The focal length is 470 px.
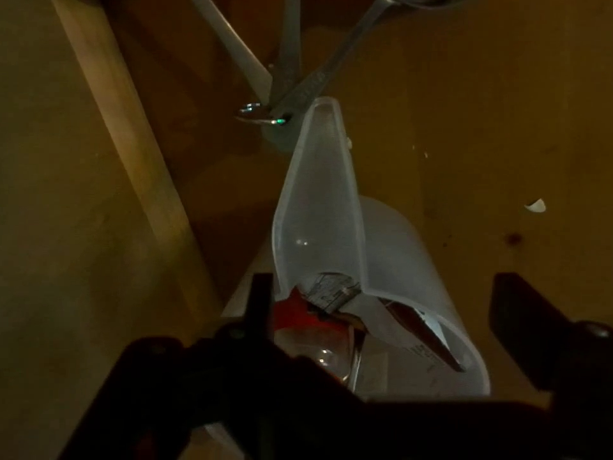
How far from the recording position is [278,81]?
22.6cm

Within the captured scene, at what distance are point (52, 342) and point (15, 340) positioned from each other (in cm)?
1.8

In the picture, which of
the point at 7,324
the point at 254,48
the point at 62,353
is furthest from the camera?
the point at 254,48

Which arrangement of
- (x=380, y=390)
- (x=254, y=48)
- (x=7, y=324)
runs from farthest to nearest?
(x=380, y=390) → (x=254, y=48) → (x=7, y=324)

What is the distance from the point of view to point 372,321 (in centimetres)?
25.0

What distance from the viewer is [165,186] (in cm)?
27.9

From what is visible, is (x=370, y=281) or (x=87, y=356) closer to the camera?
(x=370, y=281)

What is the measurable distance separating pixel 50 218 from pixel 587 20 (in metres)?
0.261

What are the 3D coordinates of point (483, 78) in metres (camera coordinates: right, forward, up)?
(0.092, 0.247, 0.079)

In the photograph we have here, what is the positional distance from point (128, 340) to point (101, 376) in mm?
24

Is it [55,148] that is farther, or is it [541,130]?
[541,130]

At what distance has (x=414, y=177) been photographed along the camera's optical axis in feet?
0.911

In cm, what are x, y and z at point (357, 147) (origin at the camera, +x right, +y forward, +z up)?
(2.9, 27.1, 4.8)

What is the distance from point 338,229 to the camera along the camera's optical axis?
180mm

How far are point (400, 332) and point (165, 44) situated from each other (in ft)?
0.641

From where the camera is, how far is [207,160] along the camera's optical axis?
0.923 ft

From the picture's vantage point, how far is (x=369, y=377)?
0.277m

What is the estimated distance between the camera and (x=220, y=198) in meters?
0.294

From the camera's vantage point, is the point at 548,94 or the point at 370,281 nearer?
the point at 370,281

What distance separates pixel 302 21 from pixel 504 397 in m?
0.307

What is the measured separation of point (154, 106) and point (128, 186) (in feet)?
0.178

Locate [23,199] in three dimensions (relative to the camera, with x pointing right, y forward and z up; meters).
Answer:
(-0.107, 0.175, 0.012)

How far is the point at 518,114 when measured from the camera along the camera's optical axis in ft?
0.835
